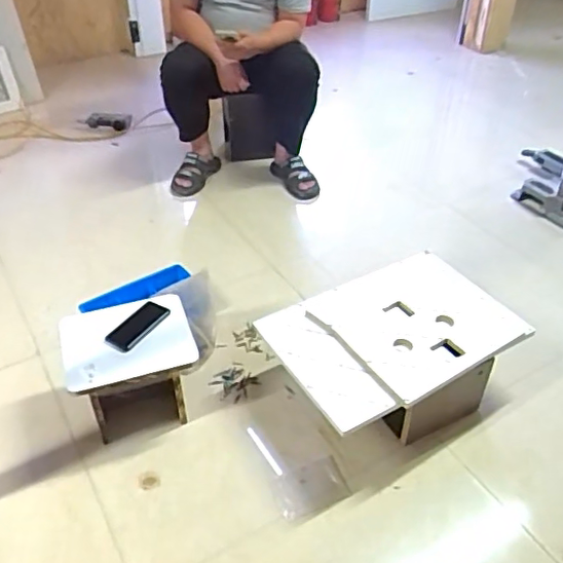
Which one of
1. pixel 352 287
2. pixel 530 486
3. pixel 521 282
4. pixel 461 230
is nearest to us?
pixel 530 486

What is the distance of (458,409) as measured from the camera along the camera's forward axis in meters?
1.554

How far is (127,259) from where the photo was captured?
2.174 m

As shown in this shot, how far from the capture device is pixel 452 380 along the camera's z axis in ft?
4.691

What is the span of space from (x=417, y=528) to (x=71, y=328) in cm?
96.8

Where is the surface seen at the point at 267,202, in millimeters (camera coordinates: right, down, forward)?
(-55, -312, 2363)

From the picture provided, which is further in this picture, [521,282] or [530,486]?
[521,282]

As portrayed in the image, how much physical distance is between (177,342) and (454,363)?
0.679 meters

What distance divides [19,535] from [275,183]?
1655 millimetres

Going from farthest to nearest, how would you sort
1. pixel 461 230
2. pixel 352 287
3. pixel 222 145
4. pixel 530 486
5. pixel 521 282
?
pixel 222 145
pixel 461 230
pixel 521 282
pixel 352 287
pixel 530 486

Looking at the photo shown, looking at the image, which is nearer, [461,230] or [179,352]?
[179,352]

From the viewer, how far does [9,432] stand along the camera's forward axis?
1.564 meters

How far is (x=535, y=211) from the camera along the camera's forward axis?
7.691 feet

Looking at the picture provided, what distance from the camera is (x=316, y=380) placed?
140.9 centimetres

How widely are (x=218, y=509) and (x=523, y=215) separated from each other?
162.8cm

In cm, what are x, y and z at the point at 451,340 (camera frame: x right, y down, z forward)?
(42.6, 14.8, 149.0)

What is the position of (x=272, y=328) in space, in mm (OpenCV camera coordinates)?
(-23, 121, 1538)

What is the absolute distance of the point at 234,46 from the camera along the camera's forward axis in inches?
82.87

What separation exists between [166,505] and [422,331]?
754mm

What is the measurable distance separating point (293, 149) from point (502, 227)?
2.959 ft

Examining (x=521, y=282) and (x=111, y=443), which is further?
(x=521, y=282)

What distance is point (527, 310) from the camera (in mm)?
1884

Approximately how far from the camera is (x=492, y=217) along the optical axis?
7.657 ft
